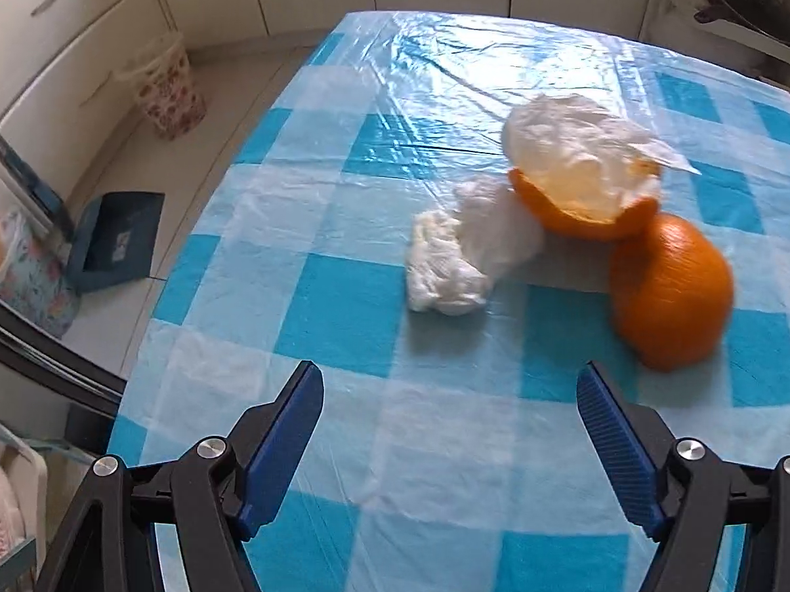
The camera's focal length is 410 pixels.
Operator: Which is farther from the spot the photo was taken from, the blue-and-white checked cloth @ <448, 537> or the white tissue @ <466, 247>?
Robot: The white tissue, by depth.
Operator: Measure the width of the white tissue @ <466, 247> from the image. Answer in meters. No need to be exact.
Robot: I'd put it at 0.06 m.
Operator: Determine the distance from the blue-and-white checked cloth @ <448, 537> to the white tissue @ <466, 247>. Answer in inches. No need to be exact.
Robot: Estimated: 5 in.
